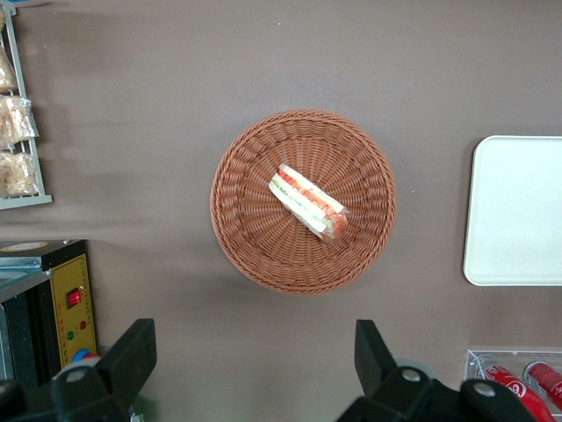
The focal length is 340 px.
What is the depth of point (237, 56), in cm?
55.8
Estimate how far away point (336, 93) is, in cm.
56.9
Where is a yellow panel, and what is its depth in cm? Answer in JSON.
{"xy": [65, 304], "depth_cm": 52.4}
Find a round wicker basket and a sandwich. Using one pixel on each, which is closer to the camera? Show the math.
Round wicker basket: at (255, 237), depth ≈ 58.9 cm
Sandwich: at (307, 201), depth ≈ 48.4 cm
Comparison: 48.4 < 58.9
Answer: sandwich
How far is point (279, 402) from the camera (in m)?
0.647
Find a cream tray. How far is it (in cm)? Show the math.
Position in the image: (517, 211)
Edges: (512, 135), (512, 286)
Apparent size = 286 − 135 = 151 px
Real size ≈ 26.8 cm
Distance from the camera = focal length × real size ÷ apparent size = 340 × 26.8 ÷ 151 = 60.3 cm
